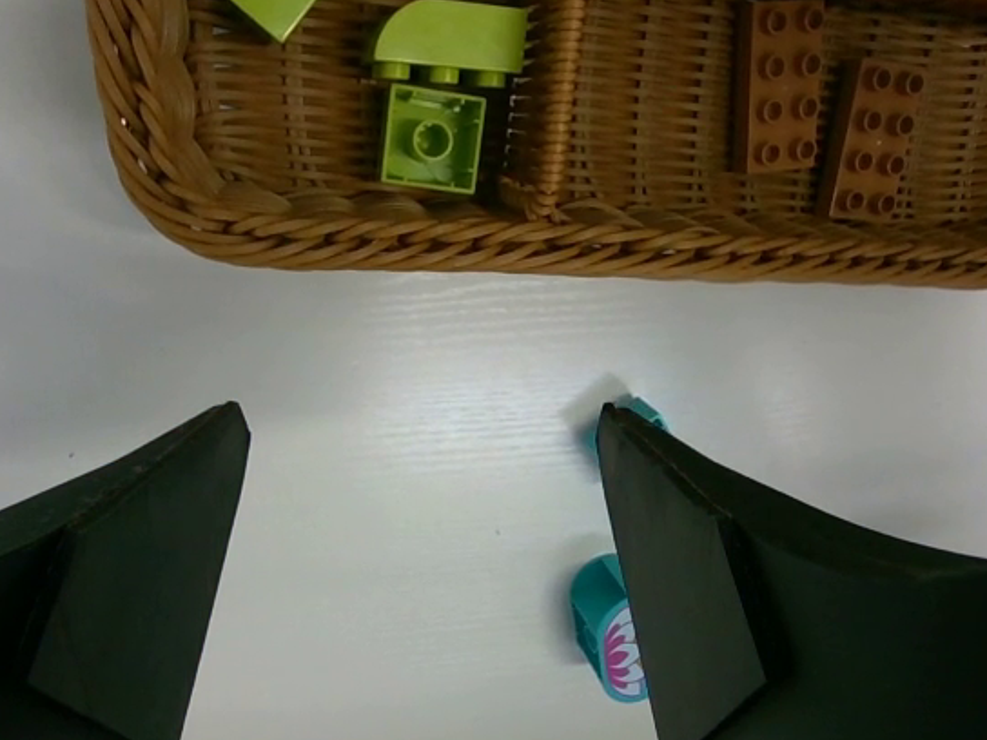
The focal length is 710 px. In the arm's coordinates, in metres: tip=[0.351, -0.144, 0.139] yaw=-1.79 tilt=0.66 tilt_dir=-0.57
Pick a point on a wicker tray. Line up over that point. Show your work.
Wicker tray: pixel (245, 140)
Spot straight below the gripper: (341, 297)
Gap right in the picture ≈ -0.031 m
Gap up in the picture ≈ 0.059 m
Picture right, in the arm's axes = (cos(yaw), sin(yaw)) = (cos(-1.79), sin(-1.79)) = (-0.217, -0.976)
Picture up, in the arm's axes = (-sin(yaw), cos(yaw)) = (0.976, -0.217)
Move = gap right × picture right + gap up × picture up = -0.031 × (-0.217, -0.976) + 0.059 × (0.976, -0.217) = (0.064, 0.017) m
New position = tip + move = (0.351, -0.144) + (0.064, 0.017) = (0.415, -0.127) m
Distance to move = √(0.064² + 0.017²) = 0.066 m
Lined up to begin with (within 0.02 m)? 0.066 ≥ 0.02, so no
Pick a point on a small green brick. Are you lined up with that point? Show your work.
Small green brick: pixel (434, 127)
Spot straight below the gripper: (341, 297)
Gap right in the picture ≈ 0.030 m
Gap up in the picture ≈ 0.062 m
Picture right, in the arm's axes = (cos(yaw), sin(yaw)) = (cos(-1.79), sin(-1.79)) = (-0.217, -0.976)
Picture up, in the arm's axes = (-sin(yaw), cos(yaw)) = (0.976, -0.217)
Move = gap right × picture right + gap up × picture up = 0.030 × (-0.217, -0.976) + 0.062 × (0.976, -0.217) = (0.054, -0.043) m
New position = tip + move = (0.351, -0.144) + (0.054, -0.043) = (0.405, -0.187) m
Distance to move = √(0.054² + (-0.043)²) = 0.069 m
Lined up (within 0.02 m)? 0.069 ≥ 0.02, so no
